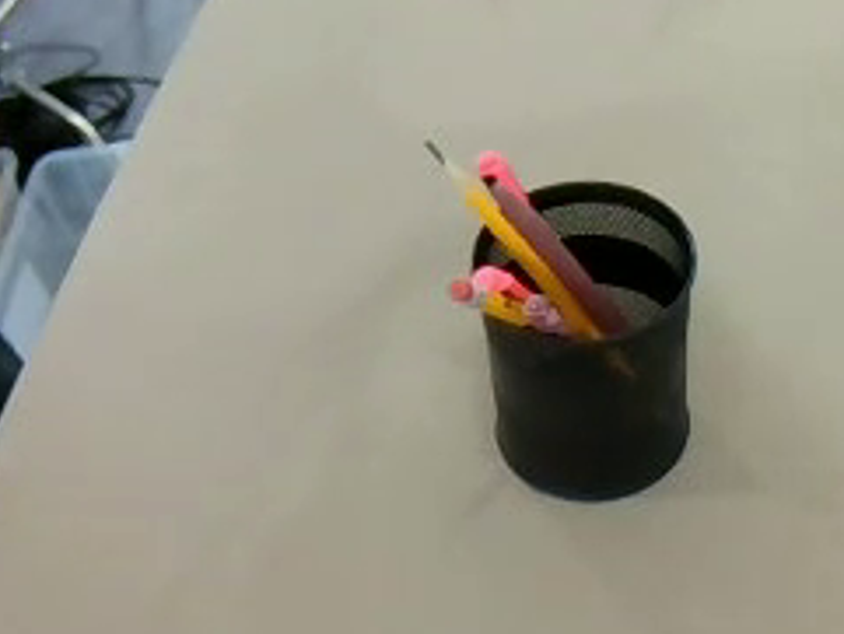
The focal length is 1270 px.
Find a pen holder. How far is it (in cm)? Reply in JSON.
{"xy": [593, 415], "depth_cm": 47.4}
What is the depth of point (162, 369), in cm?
57.8
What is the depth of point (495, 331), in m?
0.45
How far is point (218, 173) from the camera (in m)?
0.66
